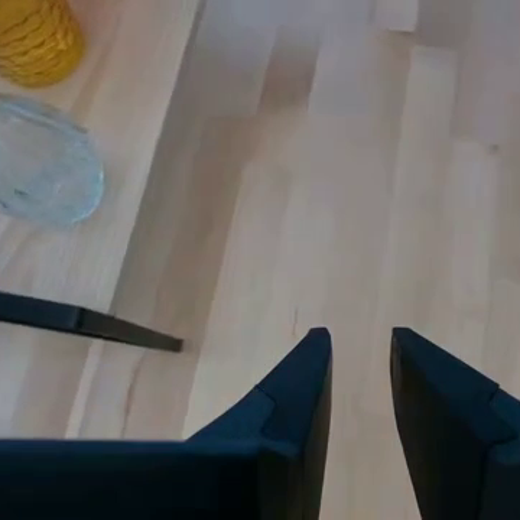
[request] Is the gap between the fingertips and the yellow vase at pixel (23, 33) smaller than 14cm? Return a boolean.
[reply] False
